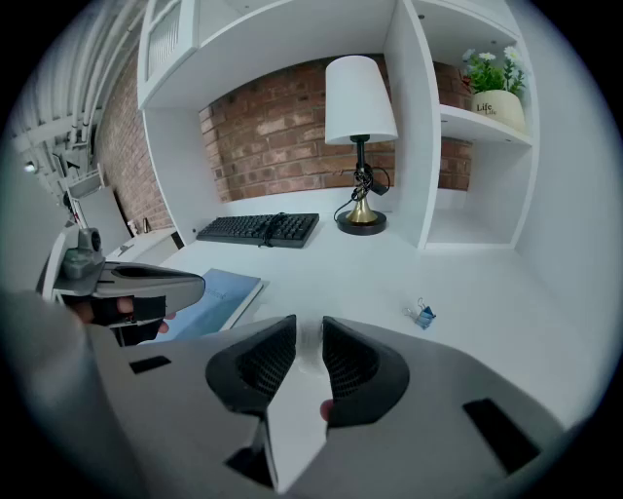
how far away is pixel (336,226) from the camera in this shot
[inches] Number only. 15.4
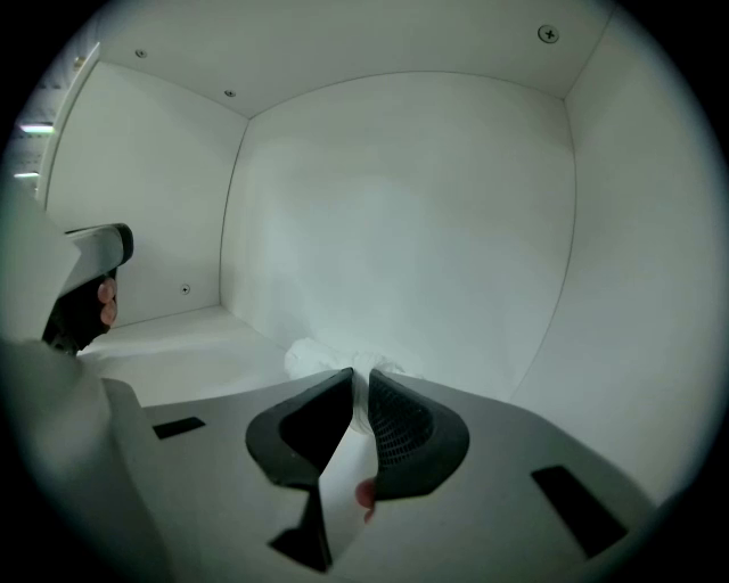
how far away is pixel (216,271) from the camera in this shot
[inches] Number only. 8.6
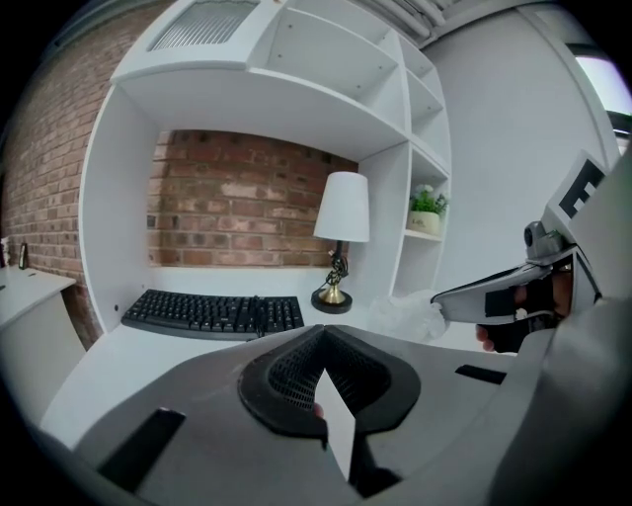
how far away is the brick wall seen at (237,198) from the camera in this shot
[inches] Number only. 17.5
